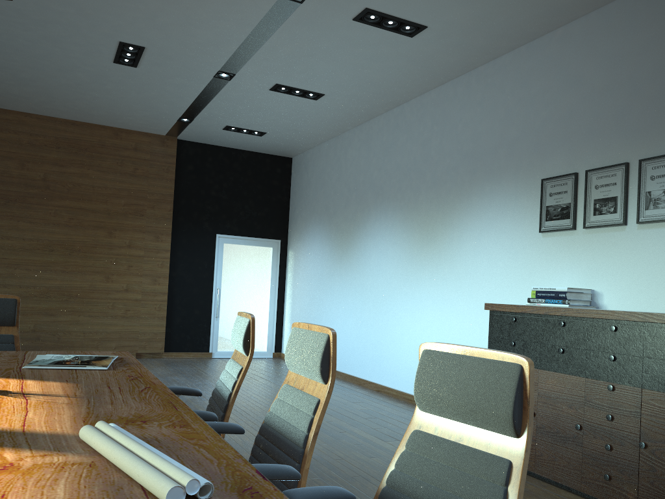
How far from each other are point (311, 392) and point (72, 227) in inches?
312

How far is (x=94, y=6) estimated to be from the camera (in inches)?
205

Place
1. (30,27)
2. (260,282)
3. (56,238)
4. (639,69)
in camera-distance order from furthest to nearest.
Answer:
(260,282), (56,238), (30,27), (639,69)

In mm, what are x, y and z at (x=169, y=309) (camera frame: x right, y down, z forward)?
(-2755, 565, 9703)

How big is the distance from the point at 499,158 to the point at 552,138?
671 millimetres

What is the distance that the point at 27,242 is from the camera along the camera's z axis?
342 inches

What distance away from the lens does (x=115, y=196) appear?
9.23 m

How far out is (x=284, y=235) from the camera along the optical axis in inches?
419

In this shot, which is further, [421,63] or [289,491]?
[421,63]

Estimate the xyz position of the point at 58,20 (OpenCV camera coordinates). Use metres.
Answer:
(-2.62, -2.45, 5.51)

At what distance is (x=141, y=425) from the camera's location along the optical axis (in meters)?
1.83

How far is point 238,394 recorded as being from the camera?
6732mm

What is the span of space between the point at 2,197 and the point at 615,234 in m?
8.22

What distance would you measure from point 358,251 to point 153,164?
386 centimetres

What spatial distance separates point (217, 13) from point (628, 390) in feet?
14.8

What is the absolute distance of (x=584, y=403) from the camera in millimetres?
3784

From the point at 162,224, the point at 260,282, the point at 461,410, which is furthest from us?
the point at 260,282

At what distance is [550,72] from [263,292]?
21.5 ft

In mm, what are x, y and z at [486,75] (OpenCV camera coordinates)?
(1594, -2086, 5971)

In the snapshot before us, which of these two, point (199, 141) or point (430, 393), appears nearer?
point (430, 393)

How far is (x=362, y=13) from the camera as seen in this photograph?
16.6 ft

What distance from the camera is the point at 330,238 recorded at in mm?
9035

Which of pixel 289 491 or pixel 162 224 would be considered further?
pixel 162 224
